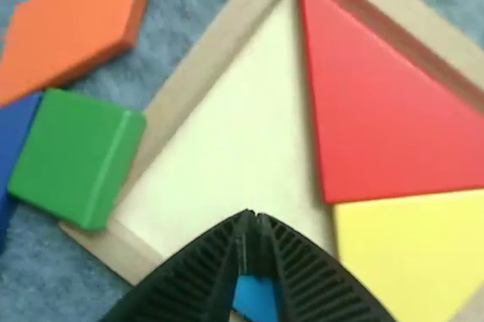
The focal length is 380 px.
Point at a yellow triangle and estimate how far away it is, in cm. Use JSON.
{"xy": [421, 251], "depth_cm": 11.2}
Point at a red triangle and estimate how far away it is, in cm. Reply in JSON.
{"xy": [398, 136], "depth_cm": 11.1}
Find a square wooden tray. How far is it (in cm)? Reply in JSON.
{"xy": [134, 244], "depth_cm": 11.6}
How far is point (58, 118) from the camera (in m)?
0.111
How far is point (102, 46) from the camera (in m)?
0.112
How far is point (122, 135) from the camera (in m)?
0.103
